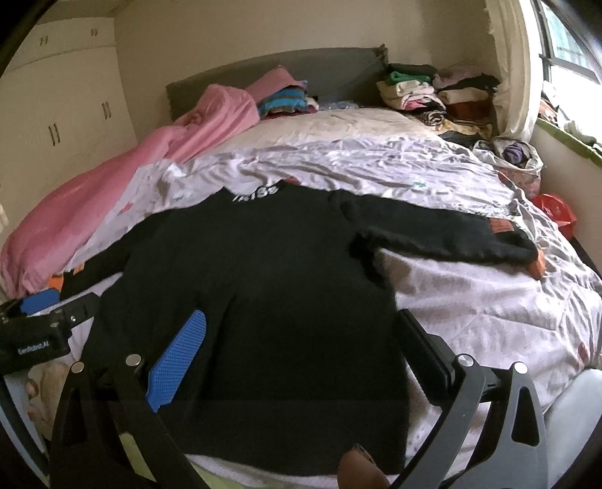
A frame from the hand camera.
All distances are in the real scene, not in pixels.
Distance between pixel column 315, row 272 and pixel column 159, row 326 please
approx. 20.4 centimeters
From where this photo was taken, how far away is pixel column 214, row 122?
approx. 106.6 centimeters
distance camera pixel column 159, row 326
approx. 23.1 centimeters
